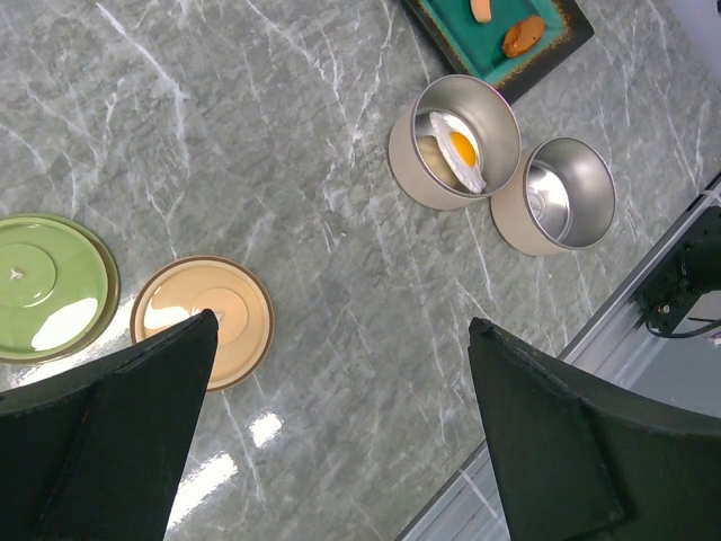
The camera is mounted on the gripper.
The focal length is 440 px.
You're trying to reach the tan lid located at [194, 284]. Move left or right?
Left
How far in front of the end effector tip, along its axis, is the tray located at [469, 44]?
16.3 inches
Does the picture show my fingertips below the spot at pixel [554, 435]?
Nope
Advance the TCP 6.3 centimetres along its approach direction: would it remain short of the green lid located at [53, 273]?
Yep
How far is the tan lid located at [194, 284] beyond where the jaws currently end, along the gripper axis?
5.6 inches
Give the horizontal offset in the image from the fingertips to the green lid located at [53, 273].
Left by 8.9 inches
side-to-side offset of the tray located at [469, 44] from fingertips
Right by 4.7 inches
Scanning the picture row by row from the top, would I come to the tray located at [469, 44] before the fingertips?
Yep
